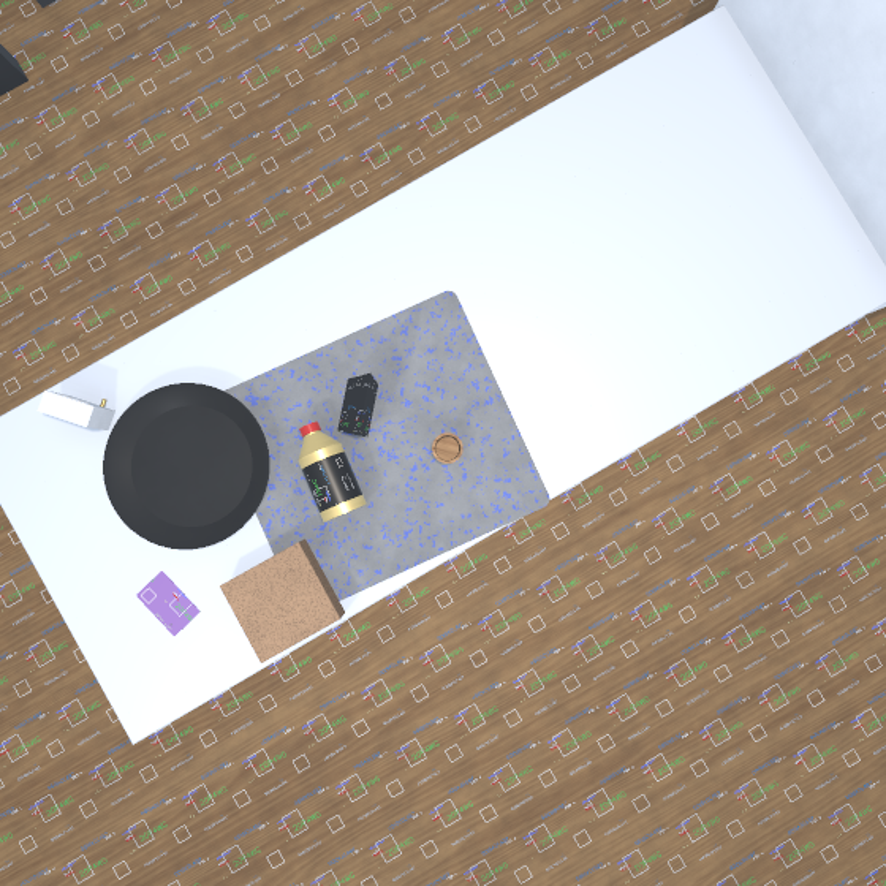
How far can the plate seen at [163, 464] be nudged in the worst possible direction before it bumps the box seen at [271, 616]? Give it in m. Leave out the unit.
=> 0.056
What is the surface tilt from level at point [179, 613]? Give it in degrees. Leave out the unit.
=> 0
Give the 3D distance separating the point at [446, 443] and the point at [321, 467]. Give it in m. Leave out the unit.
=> 0.194
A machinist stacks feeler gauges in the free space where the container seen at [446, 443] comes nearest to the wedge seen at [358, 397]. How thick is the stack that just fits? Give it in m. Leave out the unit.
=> 0.099
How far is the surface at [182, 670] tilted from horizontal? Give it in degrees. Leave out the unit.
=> 0
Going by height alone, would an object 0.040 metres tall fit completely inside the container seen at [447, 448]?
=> No
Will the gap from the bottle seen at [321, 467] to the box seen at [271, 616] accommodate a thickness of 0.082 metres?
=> No
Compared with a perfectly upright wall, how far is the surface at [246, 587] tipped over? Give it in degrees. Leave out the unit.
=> 90
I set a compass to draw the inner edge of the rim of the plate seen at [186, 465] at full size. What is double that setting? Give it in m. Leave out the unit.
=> 0.245
